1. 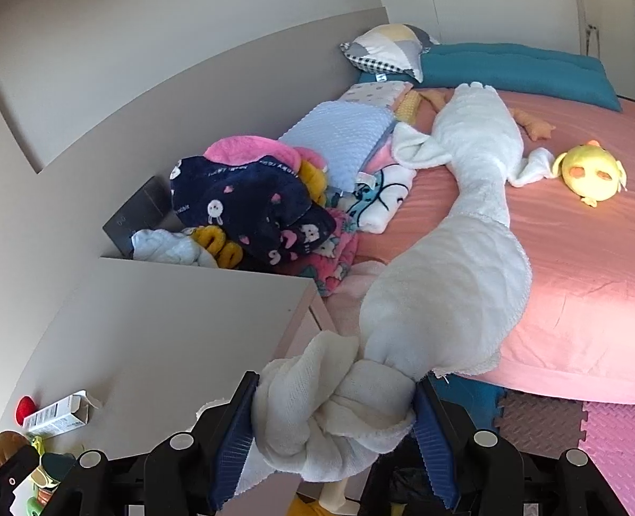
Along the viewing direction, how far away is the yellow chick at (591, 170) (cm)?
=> It's roughly 60.0 cm from the lens.
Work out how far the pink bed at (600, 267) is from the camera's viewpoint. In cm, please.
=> I'd say 51.0 cm.
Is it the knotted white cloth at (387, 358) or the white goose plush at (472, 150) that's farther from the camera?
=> The white goose plush is farther.
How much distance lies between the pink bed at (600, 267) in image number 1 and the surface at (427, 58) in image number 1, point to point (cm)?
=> approx 136.3 cm
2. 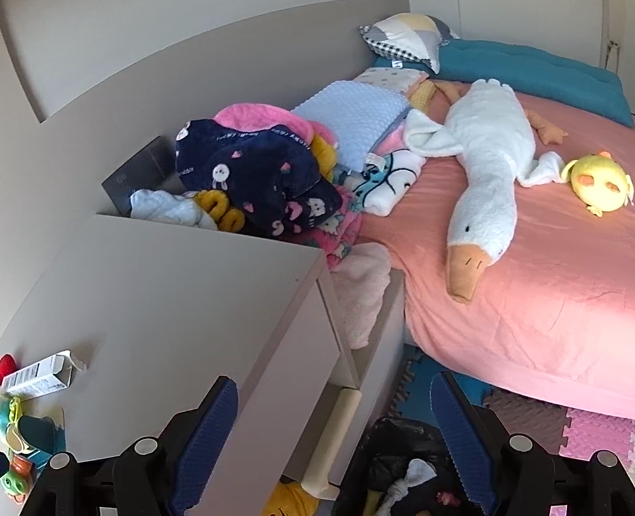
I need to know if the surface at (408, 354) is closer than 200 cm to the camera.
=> Yes.
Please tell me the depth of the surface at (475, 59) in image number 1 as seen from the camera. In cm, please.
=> Its depth is about 128.1 cm.
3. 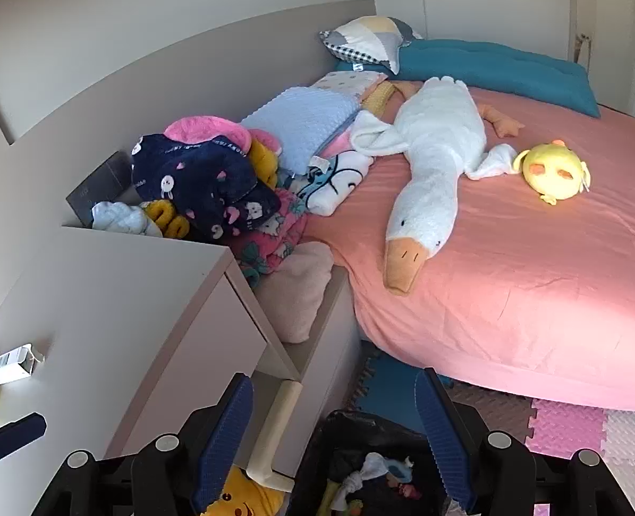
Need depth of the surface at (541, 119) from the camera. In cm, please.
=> The surface at (541, 119) sits about 104.4 cm away.
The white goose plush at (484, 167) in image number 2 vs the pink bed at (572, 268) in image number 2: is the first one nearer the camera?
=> No.
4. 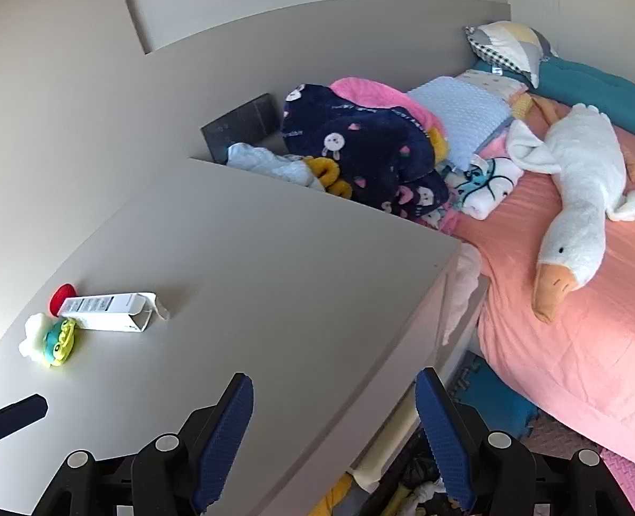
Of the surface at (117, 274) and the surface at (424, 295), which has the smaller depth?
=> Closer: the surface at (424, 295)
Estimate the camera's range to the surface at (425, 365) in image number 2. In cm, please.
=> Approximately 94.5 cm.
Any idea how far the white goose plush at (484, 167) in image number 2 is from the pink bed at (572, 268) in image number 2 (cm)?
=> 30.7 cm
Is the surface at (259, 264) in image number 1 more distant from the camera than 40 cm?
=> Yes.
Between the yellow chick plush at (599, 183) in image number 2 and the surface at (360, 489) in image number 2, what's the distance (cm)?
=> It comes to 100.5 cm.
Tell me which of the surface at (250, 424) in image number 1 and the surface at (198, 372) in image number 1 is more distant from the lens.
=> The surface at (198, 372) in image number 1 is further away.
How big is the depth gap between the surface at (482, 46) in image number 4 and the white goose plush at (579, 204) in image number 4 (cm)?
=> The surface at (482, 46) in image number 4 is 62.7 cm farther back.
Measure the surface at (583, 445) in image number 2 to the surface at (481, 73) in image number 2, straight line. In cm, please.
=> About 161.1 cm, straight-line.
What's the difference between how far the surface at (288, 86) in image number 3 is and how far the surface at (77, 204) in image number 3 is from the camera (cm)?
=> 66.6 cm farther.
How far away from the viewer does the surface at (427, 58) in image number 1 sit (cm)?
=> 138.5 cm.
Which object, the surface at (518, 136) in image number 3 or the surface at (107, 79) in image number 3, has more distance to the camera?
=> I'd go with the surface at (518, 136) in image number 3.
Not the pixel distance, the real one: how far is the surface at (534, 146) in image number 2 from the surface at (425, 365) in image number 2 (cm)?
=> Looks like 75.1 cm.
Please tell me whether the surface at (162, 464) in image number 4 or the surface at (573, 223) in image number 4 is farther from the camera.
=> The surface at (573, 223) in image number 4, it's more distant.
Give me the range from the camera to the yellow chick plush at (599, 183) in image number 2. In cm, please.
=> Depth: 59.3 cm.
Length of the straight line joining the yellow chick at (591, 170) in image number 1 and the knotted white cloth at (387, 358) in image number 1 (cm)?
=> I'd say 88.3 cm.
